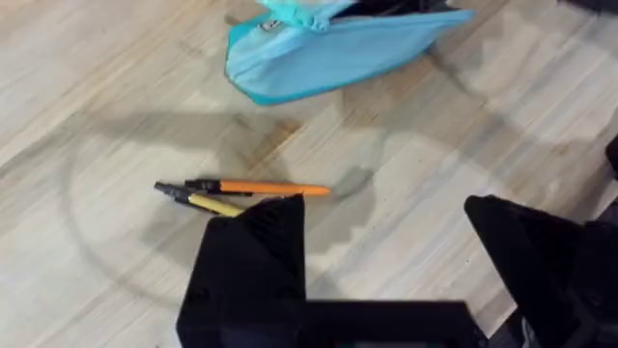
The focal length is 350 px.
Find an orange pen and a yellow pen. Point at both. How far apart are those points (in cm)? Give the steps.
Orange pen: pixel (215, 187), depth ≈ 33.7 cm
Yellow pen: pixel (185, 197), depth ≈ 33.1 cm
Difference in the image plane ≈ 2.8 cm
Depth difference = 33.7 − 33.1 = 0.6 cm
Distance = √(difference in the image plane² + depth difference²) = √(2.8² + 0.6²) = 2.9 cm
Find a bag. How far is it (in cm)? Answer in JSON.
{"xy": [312, 47], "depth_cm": 28.0}
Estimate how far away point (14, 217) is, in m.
0.301
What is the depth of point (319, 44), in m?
0.281
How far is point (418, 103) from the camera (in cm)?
40.0
